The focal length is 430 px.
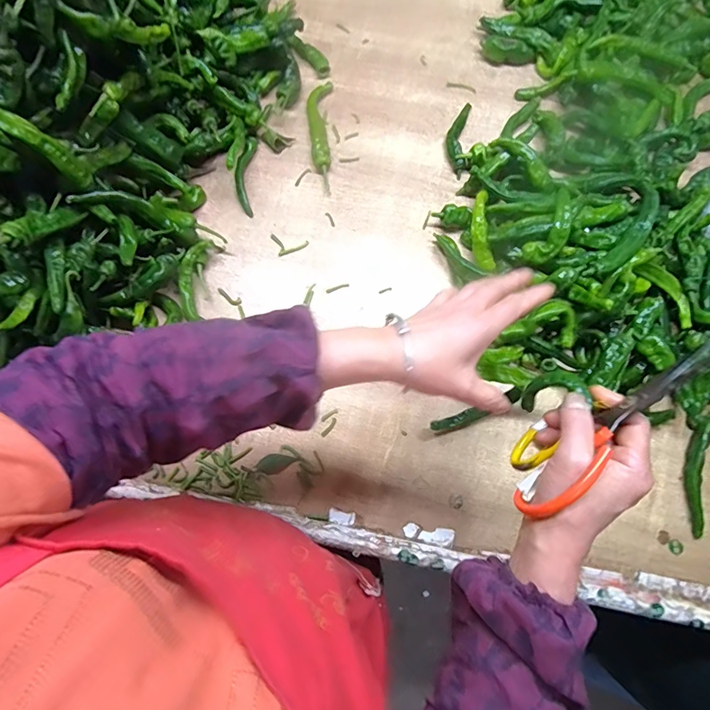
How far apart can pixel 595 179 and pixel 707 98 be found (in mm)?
260

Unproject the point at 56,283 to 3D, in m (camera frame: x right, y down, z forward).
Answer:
(-0.330, -0.079, 0.472)

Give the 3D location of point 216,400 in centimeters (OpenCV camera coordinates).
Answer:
(-9.1, 3.0, 28.2)

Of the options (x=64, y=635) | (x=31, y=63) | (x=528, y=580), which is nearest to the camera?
(x=64, y=635)

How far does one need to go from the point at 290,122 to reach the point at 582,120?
43.3 cm

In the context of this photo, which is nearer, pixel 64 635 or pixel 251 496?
pixel 64 635

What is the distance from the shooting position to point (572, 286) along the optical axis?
533 mm

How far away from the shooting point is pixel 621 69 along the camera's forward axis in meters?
0.612

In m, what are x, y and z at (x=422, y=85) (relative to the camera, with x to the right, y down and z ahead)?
(0.106, -0.419, 0.665)

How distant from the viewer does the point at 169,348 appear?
292mm

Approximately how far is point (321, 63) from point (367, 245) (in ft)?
1.003

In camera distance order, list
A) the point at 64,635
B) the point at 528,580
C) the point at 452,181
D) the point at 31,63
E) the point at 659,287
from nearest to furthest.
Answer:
the point at 64,635
the point at 528,580
the point at 31,63
the point at 659,287
the point at 452,181

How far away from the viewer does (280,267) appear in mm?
600

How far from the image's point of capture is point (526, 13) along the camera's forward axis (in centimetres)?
64.1

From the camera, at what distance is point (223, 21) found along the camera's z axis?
64.1cm

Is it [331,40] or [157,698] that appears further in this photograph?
[331,40]

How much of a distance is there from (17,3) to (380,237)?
439mm

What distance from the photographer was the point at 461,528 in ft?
1.724

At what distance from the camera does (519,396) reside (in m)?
0.547

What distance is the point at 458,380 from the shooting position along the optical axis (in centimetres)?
32.9

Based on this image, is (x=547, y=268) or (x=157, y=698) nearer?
(x=157, y=698)

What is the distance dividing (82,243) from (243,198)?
0.703 ft

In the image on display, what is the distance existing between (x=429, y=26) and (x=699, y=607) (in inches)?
34.98
